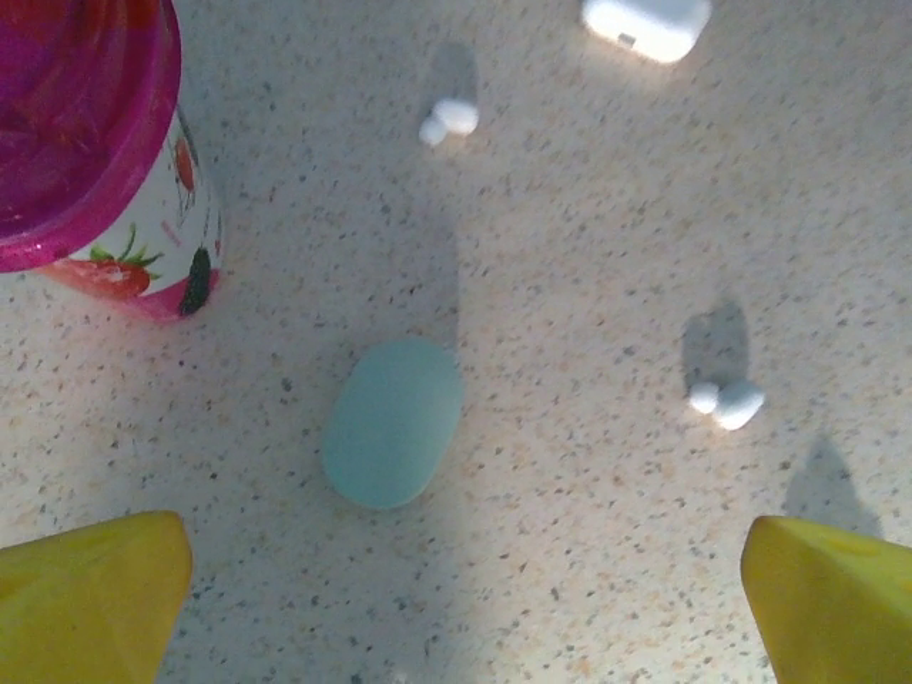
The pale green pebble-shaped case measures 1.6 inches across.
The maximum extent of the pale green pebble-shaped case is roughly 2.3 inches.
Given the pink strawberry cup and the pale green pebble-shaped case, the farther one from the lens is the pale green pebble-shaped case.
